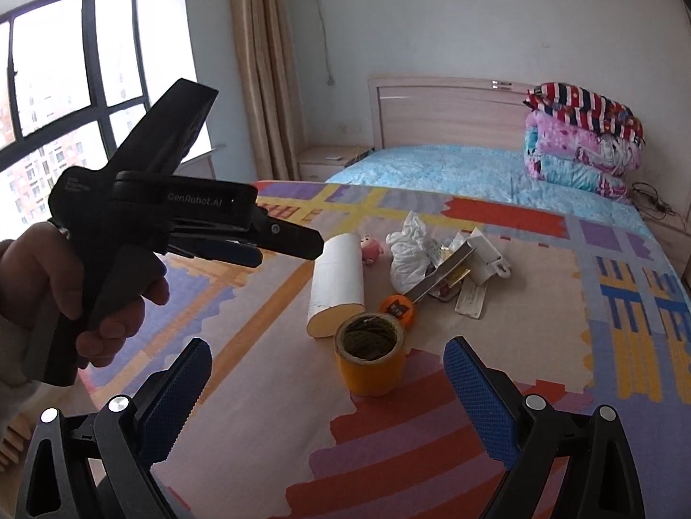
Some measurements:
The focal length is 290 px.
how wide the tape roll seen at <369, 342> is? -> 43 millimetres
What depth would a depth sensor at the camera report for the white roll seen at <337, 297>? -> 222 millimetres
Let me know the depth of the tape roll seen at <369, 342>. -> 205 millimetres
